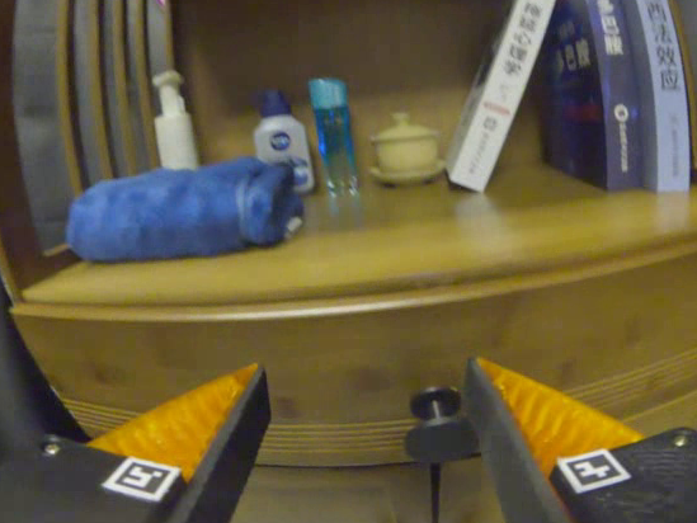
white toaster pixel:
white toaster not visible
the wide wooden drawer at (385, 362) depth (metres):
0.206
